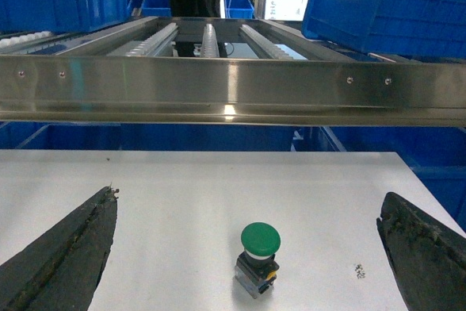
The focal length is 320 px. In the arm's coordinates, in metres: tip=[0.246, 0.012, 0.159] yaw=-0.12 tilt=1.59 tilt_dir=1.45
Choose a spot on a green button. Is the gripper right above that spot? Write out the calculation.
Green button: at (260, 250)
Spot straight below the gripper: below the image
Offset right in the image ≈ 0.035 m
Offset up in the image ≈ 0.130 m
Image right, in the arm's axes = (cos(yaw), sin(yaw)) = (cos(-0.12), sin(-0.12)) = (0.993, -0.120)
Image up, in the arm's axes = (-sin(yaw), cos(yaw)) = (0.120, 0.993)
Move = offset right × image right + offset up × image up = 0.035 × (0.993, -0.120) + 0.130 × (0.120, 0.993) = (0.050, 0.125) m
New position = tip + move = (0.246, 0.012) + (0.050, 0.125) = (0.296, 0.137) m
Distance to move = √(0.050² + 0.125²) = 0.135 m
Lined up (within 0.02 m)? 0.135 ≥ 0.02, so no
